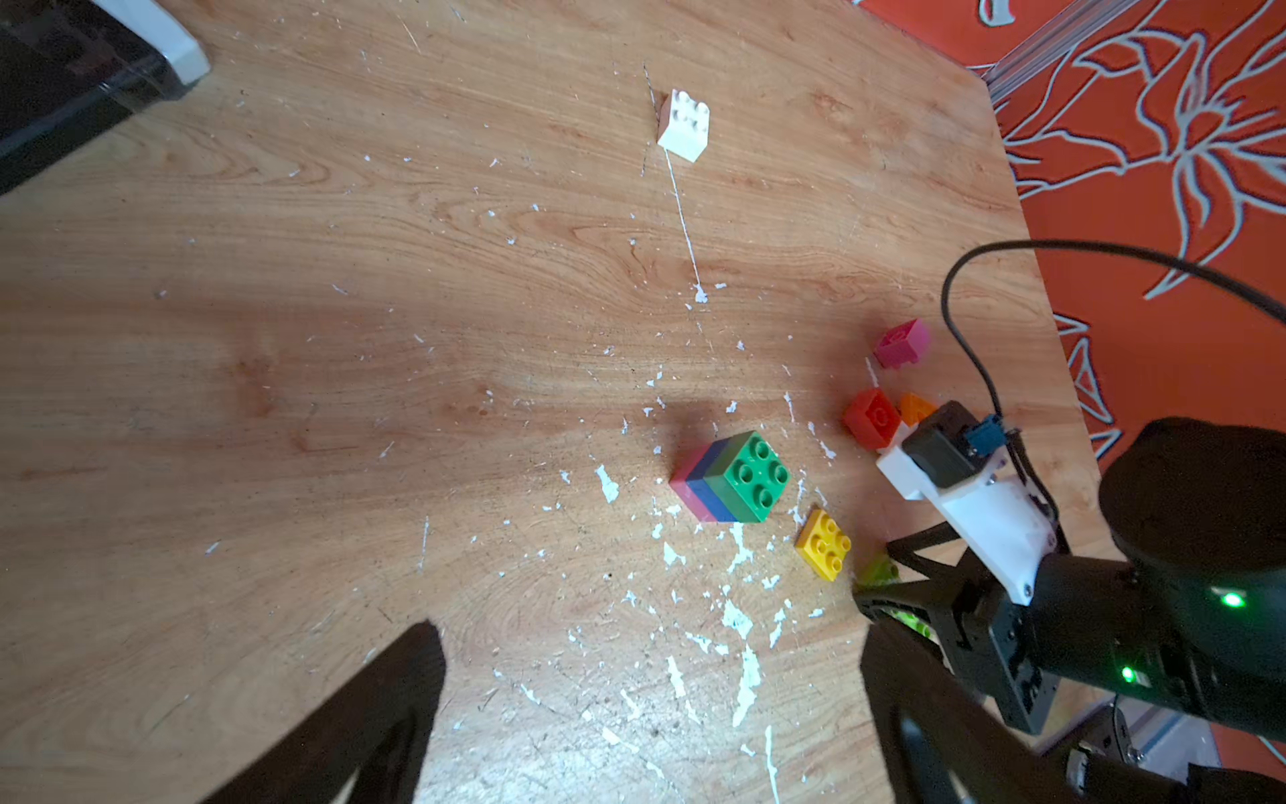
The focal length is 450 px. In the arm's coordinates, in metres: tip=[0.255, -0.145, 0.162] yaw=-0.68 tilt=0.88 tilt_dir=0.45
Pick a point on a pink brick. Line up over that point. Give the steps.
Pink brick: at (902, 343)
Spot straight below the gripper: (513, 585)
Gap right in the image ≈ 0.289 m
Gap up in the image ≈ 0.161 m
Image right, in the arm's axes = (cos(yaw), sin(yaw)) = (cos(-0.68), sin(-0.68)) = (0.778, -0.629)
Image up, in the arm's axes = (-sin(yaw), cos(yaw)) = (0.629, 0.778)
Move = gap right × image right + gap up × image up = 0.289 × (0.778, -0.629) + 0.161 × (0.629, 0.778) = (0.326, -0.057) m
Goal = tip + move = (0.255, -0.145) + (0.326, -0.057) = (0.581, -0.202) m
Distance to move = √(0.326² + (-0.057)²) = 0.331 m
Lined up already (within 0.02 m)? 0.331 ≥ 0.02, so no
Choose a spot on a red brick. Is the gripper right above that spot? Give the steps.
Red brick: at (869, 417)
Spot straight below the gripper: (513, 585)
Gap right in the image ≈ 0.246 m
Gap up in the image ≈ 0.100 m
Image right, in the arm's axes = (cos(yaw), sin(yaw)) = (cos(-0.68), sin(-0.68)) = (0.778, -0.629)
Image up, in the arm's axes = (-sin(yaw), cos(yaw)) = (0.629, 0.778)
Move = gap right × image right + gap up × image up = 0.246 × (0.778, -0.629) + 0.100 × (0.629, 0.778) = (0.254, -0.077) m
Goal = tip + move = (0.255, -0.145) + (0.254, -0.077) = (0.509, -0.222) m
Distance to move = √(0.254² + (-0.077)²) = 0.265 m
Lined up (within 0.02 m)? 0.265 ≥ 0.02, so no
